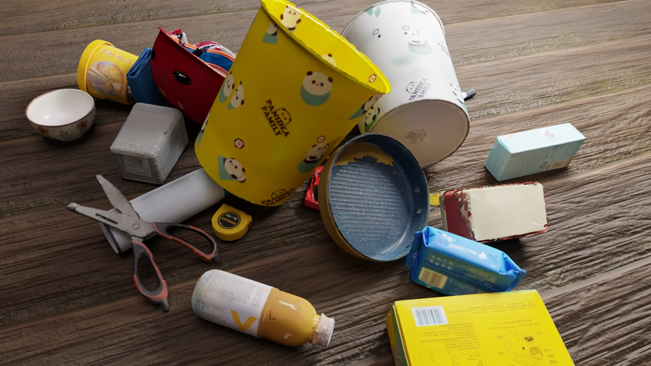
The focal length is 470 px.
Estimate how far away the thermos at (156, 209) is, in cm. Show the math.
Opposite edges: (105, 237), (214, 181)
Physical size parallel to the image plane ≈ 19.5 cm
Apparent size = √((214 − 105)² + (237 − 181)²) = 123 px
Distance = focal length × physical size ÷ apparent size = 470 × 19.5 ÷ 123 = 74.5 cm
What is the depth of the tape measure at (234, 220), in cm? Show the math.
Opposite edges: (212, 216), (246, 232)
Physical size parallel to the image plane ≈ 6.0 cm
Apparent size = √((246 − 212)² + (232 − 216)²) = 38 px
Distance = focal length × physical size ÷ apparent size = 470 × 6.0 ÷ 38 = 74.2 cm
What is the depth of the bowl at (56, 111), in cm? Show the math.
Opposite edges: (25, 114), (95, 114)
Physical size parallel to the image plane ≈ 13.0 cm
Apparent size = 95 − 25 = 70 px
Distance = focal length × physical size ÷ apparent size = 470 × 13.0 ÷ 70 = 87.3 cm
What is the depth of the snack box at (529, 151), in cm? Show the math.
Opposite edges: (485, 161), (585, 139)
Physical size parallel to the image plane ≈ 19.4 cm
Apparent size = √((585 − 485)² + (161 − 139)²) = 102 px
Distance = focal length × physical size ÷ apparent size = 470 × 19.4 ÷ 102 = 89.4 cm
